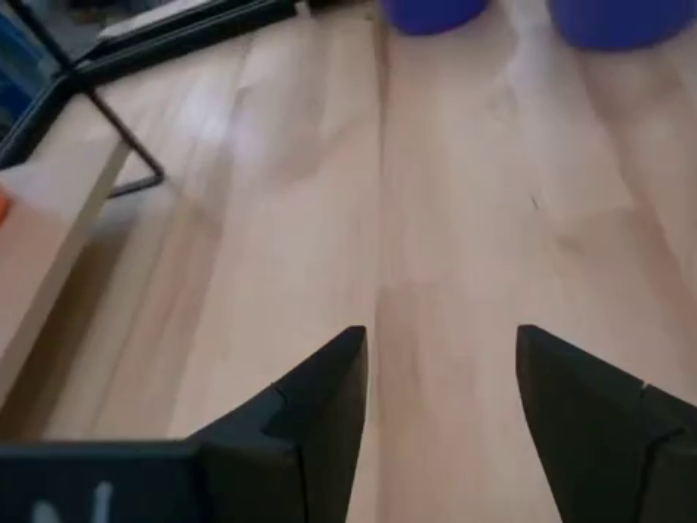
Q1. Would rotating the camera to the left push the blue bowl located at <601, 24> further from the centre of view?
Options: yes | no
A1. yes

Q2. Looking at a transparency of this image from its reverse side, is the blue bowl located at <601, 24> to the left or right?
Options: right | left
A2. left

